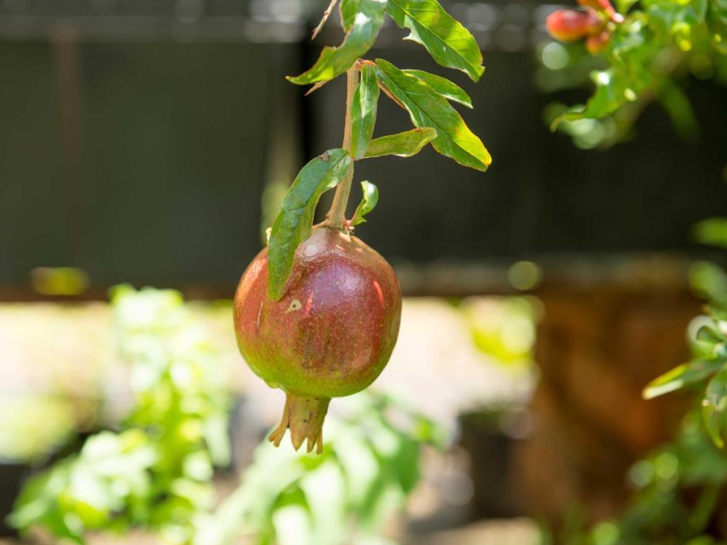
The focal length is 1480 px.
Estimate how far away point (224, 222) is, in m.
1.233
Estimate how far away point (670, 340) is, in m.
1.417
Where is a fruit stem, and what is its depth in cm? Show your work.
Position in the image: (348, 180)
Edges: (338, 229), (357, 62)
Size in pixels = √((357 − 338)² + (229 − 62)²) = 168 px
Physical size ≈ 6.6 cm
Distance from the camera = focal length × physical size / size in pixels = 1480 × 6.6 / 168 = 58.1 cm
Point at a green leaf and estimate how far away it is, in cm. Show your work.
Position in the image: (302, 212)
Edges: (270, 296), (332, 150)
Size in pixels = √((332 − 270)² + (296 − 150)²) = 159 px
Physical size ≈ 5.8 cm
Distance from the camera = focal length × physical size / size in pixels = 1480 × 5.8 / 159 = 54.0 cm
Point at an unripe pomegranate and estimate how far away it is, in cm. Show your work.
Position in the image: (318, 327)
Edges: (277, 446), (349, 234)
Size in pixels = √((349 − 277)² + (446 − 234)²) = 224 px
Physical size ≈ 8.6 cm
Distance from the camera = focal length × physical size / size in pixels = 1480 × 8.6 / 224 = 56.8 cm
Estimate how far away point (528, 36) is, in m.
1.167
